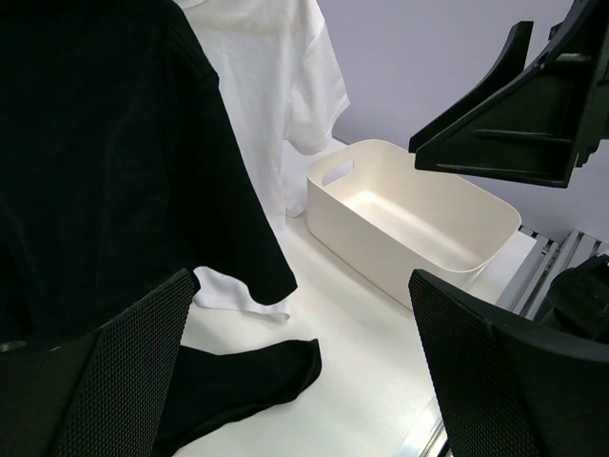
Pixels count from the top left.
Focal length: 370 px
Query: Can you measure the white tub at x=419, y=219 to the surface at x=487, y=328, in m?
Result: 0.615m
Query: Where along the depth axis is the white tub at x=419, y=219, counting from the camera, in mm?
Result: 679mm
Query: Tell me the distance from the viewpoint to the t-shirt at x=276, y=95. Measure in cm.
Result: 49.7cm
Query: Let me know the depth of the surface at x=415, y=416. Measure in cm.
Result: 42.5cm
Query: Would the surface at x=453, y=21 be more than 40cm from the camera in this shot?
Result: Yes
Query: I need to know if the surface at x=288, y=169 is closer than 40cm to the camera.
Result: No
